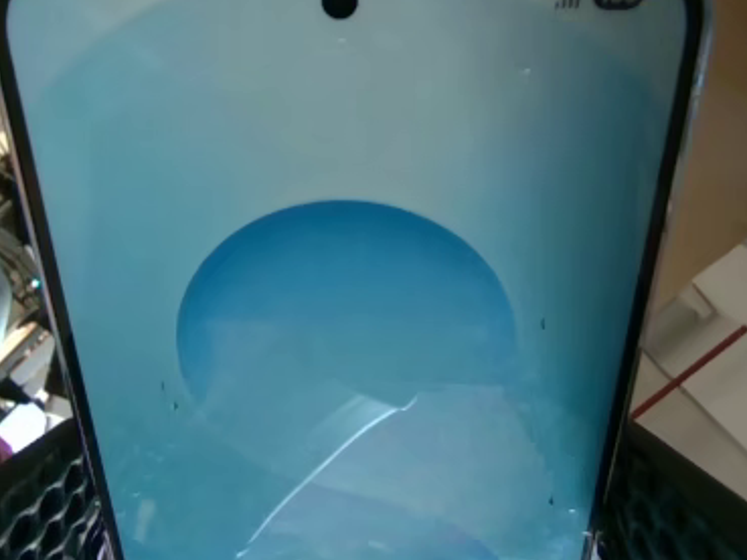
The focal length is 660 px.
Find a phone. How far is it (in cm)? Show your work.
Position in the image: (347, 130)
Edges: (41, 265), (654, 259)
Size in the image = sqrt((654 - 41)^2 + (265 - 259)^2) = 613 px
Actual size: about 7.3 cm
Distance = focal length * actual size / size in the image = 660 * 7.3 / 613 = 7.9 cm
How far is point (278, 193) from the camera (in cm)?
7.6
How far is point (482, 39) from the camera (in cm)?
6.7
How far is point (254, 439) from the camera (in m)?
0.090
